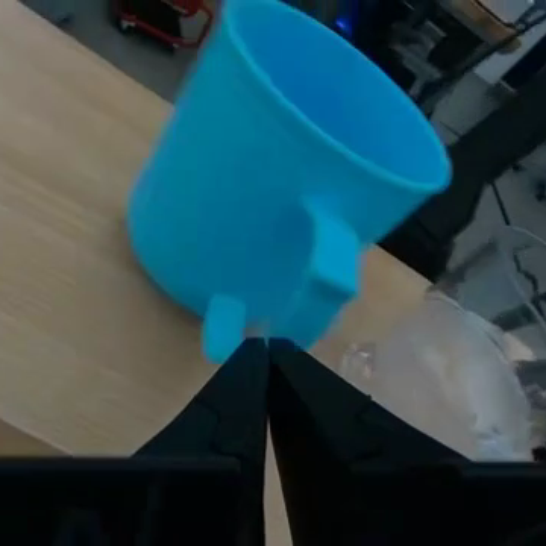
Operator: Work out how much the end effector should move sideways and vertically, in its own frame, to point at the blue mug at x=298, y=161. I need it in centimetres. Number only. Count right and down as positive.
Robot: (+0.9, -4.0)
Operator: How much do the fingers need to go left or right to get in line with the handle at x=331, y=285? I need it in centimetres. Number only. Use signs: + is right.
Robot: +1.5
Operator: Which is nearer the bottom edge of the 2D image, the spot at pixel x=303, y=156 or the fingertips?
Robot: The fingertips.
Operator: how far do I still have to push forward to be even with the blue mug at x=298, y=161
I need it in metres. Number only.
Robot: 0.032
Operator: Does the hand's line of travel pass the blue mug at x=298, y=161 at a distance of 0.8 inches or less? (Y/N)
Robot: N.
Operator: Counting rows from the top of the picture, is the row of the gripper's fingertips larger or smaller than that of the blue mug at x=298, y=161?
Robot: Larger.
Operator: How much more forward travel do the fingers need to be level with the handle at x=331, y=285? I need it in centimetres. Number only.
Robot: 1.1
